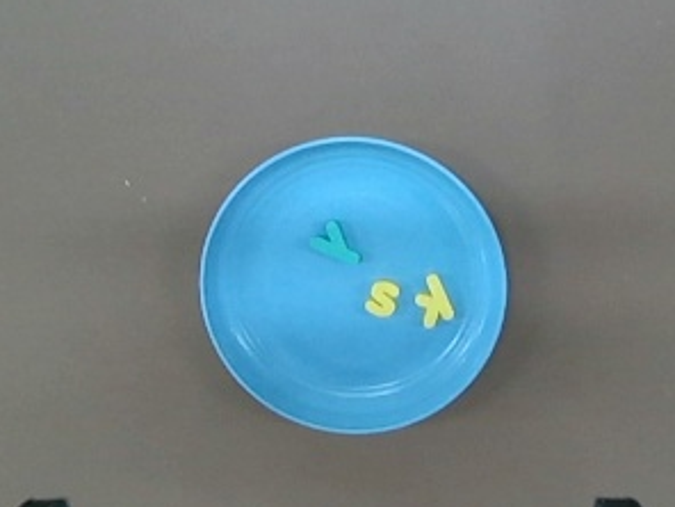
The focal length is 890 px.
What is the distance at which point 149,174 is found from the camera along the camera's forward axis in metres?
0.592

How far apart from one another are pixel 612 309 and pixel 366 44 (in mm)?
239

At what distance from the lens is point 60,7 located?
0.569 m

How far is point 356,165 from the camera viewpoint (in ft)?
1.868

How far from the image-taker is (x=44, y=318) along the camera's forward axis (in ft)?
2.050

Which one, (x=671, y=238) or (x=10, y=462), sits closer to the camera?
(x=671, y=238)

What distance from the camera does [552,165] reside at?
56.5cm

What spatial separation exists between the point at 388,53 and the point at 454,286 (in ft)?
0.519

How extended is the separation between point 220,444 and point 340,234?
0.580 ft

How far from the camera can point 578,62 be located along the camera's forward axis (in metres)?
0.547

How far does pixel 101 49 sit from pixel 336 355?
0.833 ft

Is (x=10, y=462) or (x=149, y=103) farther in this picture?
(x=10, y=462)

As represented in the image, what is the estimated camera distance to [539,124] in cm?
55.9

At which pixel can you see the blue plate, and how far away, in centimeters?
[267,311], 60.2 centimeters

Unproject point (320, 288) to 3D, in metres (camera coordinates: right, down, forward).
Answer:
(-0.011, 0.023, 0.596)

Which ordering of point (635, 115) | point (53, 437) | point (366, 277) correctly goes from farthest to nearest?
point (53, 437)
point (366, 277)
point (635, 115)

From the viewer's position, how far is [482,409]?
61.2cm

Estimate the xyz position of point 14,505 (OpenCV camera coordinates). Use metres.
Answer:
(-0.231, 0.180, 0.664)
